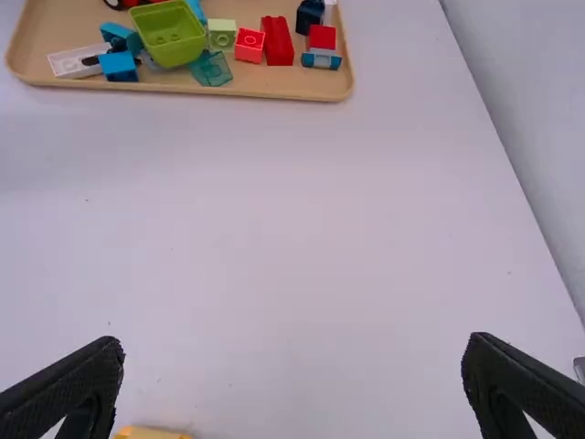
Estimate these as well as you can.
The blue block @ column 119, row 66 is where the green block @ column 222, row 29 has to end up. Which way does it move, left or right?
Left.
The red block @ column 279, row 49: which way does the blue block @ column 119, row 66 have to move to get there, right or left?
Right.
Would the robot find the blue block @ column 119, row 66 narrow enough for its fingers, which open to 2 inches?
Yes.
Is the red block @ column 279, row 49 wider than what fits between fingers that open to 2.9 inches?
No.
